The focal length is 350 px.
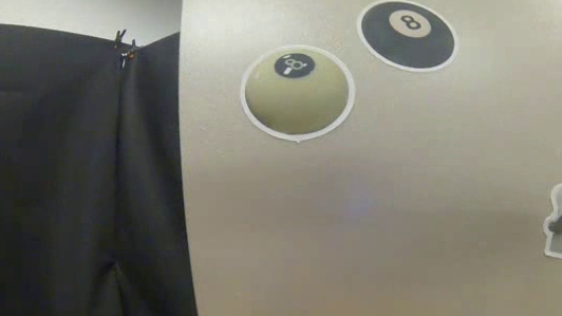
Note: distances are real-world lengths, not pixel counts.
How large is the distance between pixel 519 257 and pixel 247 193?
0.414ft

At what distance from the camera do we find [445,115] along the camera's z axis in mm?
132

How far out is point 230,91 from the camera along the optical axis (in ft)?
0.492

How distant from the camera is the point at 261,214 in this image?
0.442ft

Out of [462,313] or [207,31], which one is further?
[207,31]

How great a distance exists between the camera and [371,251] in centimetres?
12.5

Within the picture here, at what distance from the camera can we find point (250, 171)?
140 millimetres

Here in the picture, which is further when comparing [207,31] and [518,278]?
[207,31]

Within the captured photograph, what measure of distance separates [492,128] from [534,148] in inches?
1.00

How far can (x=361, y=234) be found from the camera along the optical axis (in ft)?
0.416

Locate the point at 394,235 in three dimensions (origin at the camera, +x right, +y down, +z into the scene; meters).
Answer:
(0.045, 0.033, 0.125)

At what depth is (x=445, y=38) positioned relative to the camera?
0.465 feet

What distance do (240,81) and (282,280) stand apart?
10.1 cm

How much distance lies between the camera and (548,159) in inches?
4.86

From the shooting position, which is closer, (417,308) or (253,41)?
(417,308)

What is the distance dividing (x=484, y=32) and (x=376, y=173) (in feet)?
0.350

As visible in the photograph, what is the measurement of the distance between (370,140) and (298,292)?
0.251ft

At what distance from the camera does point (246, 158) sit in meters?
0.141

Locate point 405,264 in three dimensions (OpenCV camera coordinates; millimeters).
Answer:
(51, 46, 122)

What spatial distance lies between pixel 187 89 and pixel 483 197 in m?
0.142

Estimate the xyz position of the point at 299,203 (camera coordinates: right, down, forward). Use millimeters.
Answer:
(7, 20, 133)
